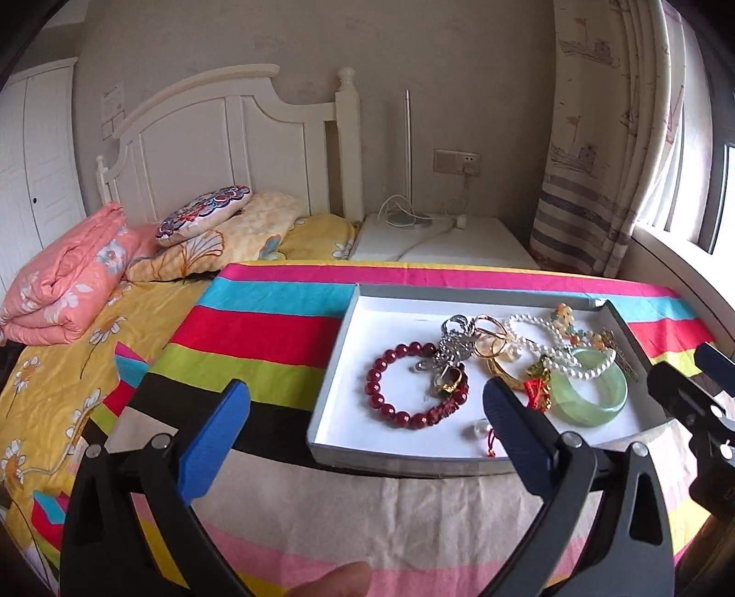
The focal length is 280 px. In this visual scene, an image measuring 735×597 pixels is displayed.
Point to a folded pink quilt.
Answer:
(69,285)

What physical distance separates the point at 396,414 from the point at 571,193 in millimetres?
783

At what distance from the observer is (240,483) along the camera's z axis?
0.14 metres

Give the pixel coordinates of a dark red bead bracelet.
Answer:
(381, 400)

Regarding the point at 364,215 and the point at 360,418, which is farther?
the point at 364,215

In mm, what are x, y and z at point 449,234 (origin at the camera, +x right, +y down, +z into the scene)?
(254, -208, 823)

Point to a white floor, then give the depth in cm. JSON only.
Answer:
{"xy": [381, 330], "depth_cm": 25.8}

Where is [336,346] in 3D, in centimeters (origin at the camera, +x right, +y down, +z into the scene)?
(-2.2, 3.2, 20.2)

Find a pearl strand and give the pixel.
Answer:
(538, 335)

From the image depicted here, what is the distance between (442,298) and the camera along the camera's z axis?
0.27m

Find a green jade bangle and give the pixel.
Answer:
[590, 408]

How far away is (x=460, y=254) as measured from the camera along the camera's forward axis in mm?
710

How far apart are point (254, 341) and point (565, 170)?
2.762 feet

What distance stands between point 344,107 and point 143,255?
2.891 ft

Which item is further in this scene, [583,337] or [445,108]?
[445,108]

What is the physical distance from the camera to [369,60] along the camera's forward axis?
71.2cm

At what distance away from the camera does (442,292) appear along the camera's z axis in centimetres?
26.6

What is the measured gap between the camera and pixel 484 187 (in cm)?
91.9

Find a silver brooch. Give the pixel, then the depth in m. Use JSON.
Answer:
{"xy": [453, 349], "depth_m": 0.211}

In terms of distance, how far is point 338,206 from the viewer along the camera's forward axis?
1.01 m

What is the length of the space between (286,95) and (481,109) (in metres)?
0.70

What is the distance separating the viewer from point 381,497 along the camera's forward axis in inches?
5.43

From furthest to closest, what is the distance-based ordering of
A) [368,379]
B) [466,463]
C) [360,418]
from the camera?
[368,379] > [360,418] > [466,463]
